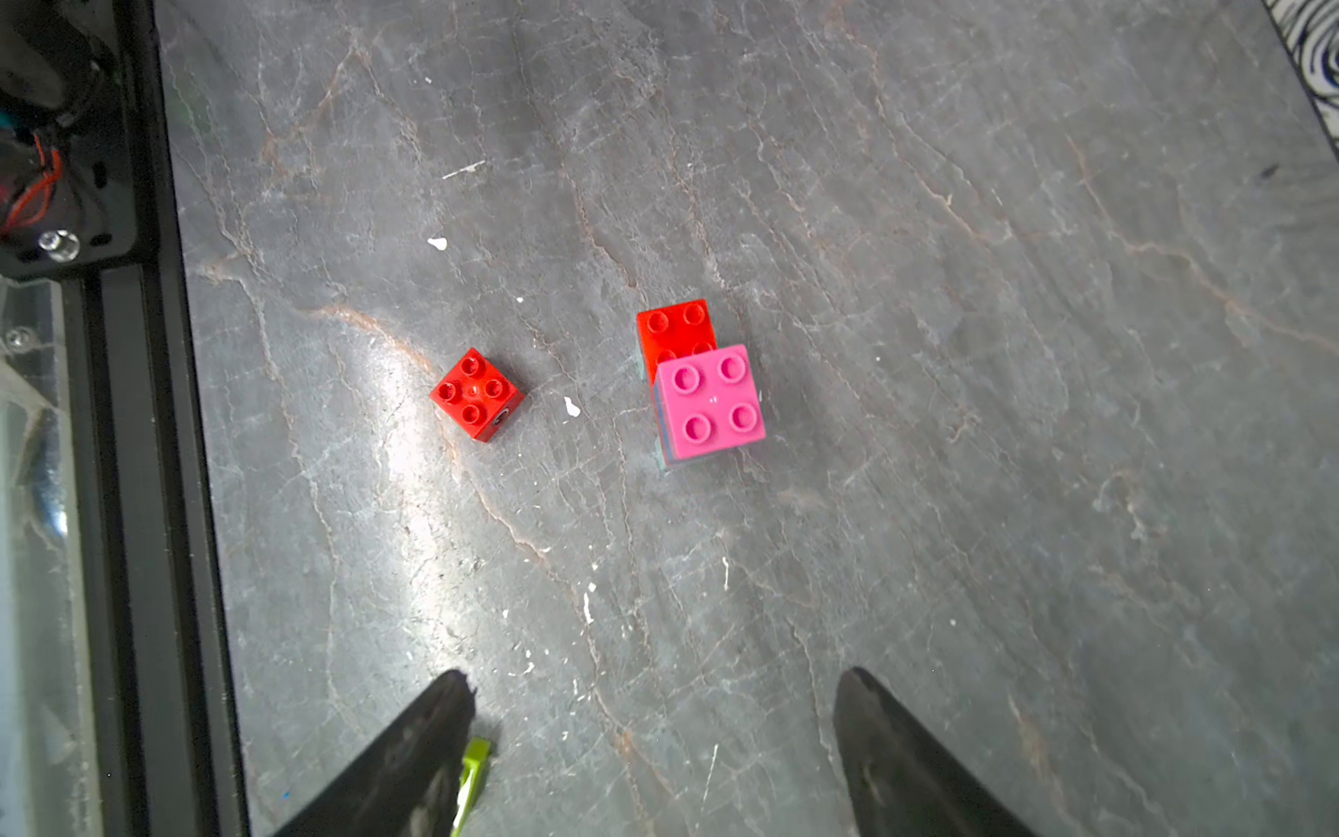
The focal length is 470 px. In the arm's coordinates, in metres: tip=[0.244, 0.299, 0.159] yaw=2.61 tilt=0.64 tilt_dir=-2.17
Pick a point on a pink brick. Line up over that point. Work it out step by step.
Pink brick: pixel (704, 385)
Spot straight below the gripper: (643, 574)
Error right in the image ~ 0.018 m
Error up in the image ~ 0.071 m
Image right, in the arm's axes = (cos(yaw), sin(yaw)) = (cos(2.61), sin(2.61)) = (-0.862, 0.507)
Image up, in the arm's axes = (-sin(yaw), cos(yaw)) = (-0.507, -0.862)
Move = error right * image right + error up * image up = 0.018 * (-0.862, 0.507) + 0.071 * (-0.507, -0.862) = (-0.052, -0.052) m
Target = tip + move = (0.244, 0.299) + (-0.052, -0.052) = (0.192, 0.247) m
Length of the move = sqrt((-0.052)**2 + (-0.052)**2) = 0.074 m
Lined up to begin with (within 0.02 m)? 0.074 >= 0.02, so no
